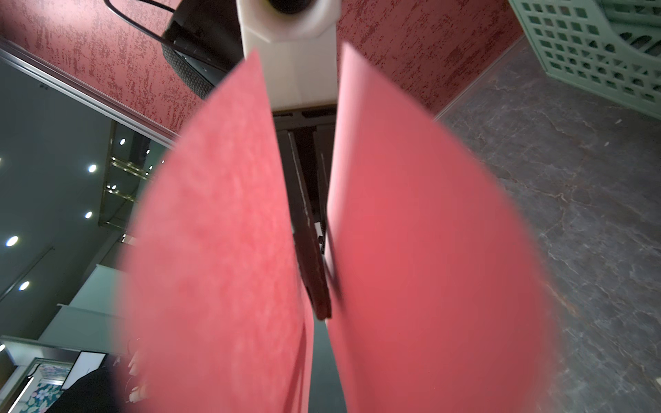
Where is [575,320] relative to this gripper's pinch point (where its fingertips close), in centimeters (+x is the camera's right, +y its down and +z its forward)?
(26.3, 6.6, 14.9)

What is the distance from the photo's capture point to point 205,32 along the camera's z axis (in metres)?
0.154

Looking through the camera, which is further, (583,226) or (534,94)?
(534,94)

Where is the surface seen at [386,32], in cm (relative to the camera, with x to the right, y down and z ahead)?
(13.2, -34.5, 50.6)

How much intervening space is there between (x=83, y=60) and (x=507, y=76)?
92.2 centimetres

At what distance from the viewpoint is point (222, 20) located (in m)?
0.154

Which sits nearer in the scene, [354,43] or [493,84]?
[493,84]

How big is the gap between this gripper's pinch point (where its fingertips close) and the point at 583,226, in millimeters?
346

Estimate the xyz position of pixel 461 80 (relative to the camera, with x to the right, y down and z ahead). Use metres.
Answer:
(0.336, -0.281, 0.574)

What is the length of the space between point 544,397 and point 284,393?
324mm

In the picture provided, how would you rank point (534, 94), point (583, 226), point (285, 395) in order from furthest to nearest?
1. point (534, 94)
2. point (583, 226)
3. point (285, 395)

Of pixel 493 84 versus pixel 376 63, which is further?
pixel 376 63

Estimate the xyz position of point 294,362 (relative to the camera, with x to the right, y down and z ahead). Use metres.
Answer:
(-0.009, 0.041, 0.063)

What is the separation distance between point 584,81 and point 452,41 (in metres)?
0.282

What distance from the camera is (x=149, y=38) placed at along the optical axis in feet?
1.685

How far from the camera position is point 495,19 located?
19.35 inches

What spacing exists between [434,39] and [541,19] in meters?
0.255

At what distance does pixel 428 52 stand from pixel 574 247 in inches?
18.08

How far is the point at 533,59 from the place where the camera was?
16.02 inches

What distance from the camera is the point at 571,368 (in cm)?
23.3

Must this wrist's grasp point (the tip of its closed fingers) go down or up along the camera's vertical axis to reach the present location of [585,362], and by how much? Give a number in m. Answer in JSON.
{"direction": "down", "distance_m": 0.097}

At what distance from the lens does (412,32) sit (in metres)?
0.507

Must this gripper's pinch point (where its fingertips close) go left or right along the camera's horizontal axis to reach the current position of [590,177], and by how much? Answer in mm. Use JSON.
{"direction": "right", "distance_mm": 321}

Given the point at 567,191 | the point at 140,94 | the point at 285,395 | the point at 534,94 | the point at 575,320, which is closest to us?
the point at 285,395

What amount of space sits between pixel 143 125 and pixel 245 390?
0.774 meters

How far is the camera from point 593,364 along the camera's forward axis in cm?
22.3

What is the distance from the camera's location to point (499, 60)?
0.479 m
